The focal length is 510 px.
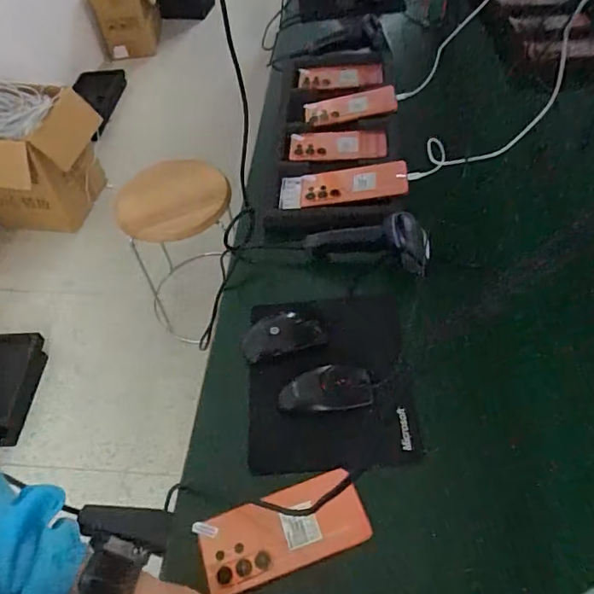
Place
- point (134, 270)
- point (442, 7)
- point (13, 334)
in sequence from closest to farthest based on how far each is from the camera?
point (442, 7), point (13, 334), point (134, 270)

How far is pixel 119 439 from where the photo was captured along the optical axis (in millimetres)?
1358

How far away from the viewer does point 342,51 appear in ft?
3.499

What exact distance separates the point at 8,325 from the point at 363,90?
1.282 metres

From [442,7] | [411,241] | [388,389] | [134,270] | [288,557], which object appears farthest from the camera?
[134,270]

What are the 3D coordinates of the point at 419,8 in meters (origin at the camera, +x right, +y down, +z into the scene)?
(0.307, -0.724, 1.270)

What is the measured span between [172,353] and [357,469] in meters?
1.033

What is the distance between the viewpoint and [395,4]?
121.1 centimetres

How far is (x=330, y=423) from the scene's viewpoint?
0.588 meters

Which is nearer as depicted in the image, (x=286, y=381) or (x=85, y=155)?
(x=286, y=381)

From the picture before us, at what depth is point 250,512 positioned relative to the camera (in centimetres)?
53.8

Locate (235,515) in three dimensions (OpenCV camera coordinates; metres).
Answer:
(-0.065, 0.232, 0.540)

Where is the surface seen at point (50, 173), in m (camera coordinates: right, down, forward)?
(-0.789, -0.395, 1.626)

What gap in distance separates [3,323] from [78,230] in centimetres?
39.9

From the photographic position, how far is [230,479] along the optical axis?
0.564 m

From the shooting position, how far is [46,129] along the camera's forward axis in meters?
1.603

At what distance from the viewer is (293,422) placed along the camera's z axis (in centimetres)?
59.1

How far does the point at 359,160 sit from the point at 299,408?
17.83 inches

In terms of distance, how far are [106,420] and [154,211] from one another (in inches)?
23.40

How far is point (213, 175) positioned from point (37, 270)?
79.4cm

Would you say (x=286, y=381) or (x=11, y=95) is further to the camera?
(x=11, y=95)

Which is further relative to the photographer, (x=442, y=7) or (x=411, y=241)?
(x=442, y=7)

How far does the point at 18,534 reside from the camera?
1.045 feet
